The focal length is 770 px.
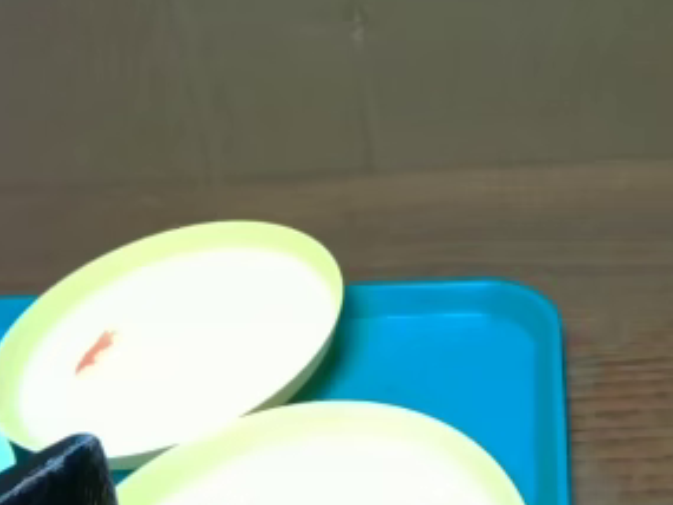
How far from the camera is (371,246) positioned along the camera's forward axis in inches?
21.45

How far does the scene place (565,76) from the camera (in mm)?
575

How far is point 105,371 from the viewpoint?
1.488 ft

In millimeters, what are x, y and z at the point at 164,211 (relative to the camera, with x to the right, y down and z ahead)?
(-137, -35, 662)

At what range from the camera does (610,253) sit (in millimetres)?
474

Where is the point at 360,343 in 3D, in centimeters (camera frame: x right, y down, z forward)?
(1.5, 5.0, 43.8)

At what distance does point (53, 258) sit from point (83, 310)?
0.150m

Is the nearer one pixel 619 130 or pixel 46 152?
pixel 619 130

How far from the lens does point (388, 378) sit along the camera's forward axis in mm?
406

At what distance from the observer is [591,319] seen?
0.418 meters

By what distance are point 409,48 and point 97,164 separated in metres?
0.310

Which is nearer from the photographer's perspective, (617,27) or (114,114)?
(617,27)

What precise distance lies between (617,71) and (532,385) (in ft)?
0.992

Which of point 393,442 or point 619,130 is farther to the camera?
point 619,130

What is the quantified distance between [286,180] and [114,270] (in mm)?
212

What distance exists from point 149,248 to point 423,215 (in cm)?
19.2

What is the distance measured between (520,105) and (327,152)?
17.1cm

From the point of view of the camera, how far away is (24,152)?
29.51 inches

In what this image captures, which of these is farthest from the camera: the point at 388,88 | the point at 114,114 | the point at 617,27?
the point at 114,114

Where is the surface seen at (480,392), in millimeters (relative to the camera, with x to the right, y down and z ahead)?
(73, 70, 382)

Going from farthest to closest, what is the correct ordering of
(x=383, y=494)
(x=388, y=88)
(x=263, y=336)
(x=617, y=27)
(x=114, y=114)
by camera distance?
1. (x=114, y=114)
2. (x=388, y=88)
3. (x=617, y=27)
4. (x=263, y=336)
5. (x=383, y=494)

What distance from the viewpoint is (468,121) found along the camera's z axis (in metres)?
0.616

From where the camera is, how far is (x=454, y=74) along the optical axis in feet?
1.972
